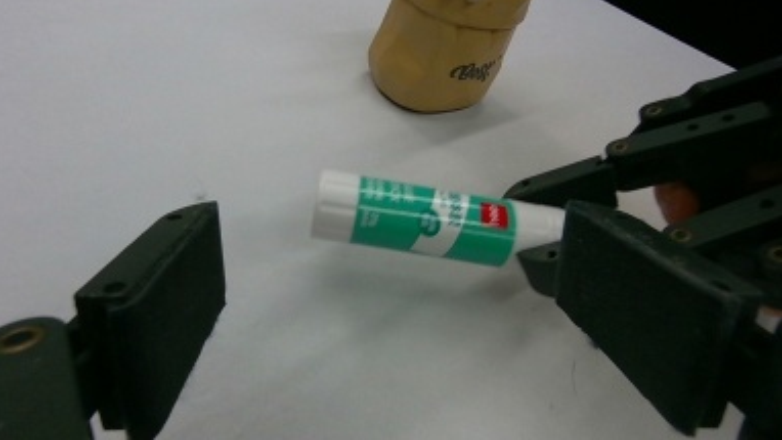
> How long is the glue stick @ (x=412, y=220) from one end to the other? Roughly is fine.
It's about 8 cm long.
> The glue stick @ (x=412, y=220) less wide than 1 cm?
no
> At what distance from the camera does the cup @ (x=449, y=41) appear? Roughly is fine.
Roughly 25 cm.
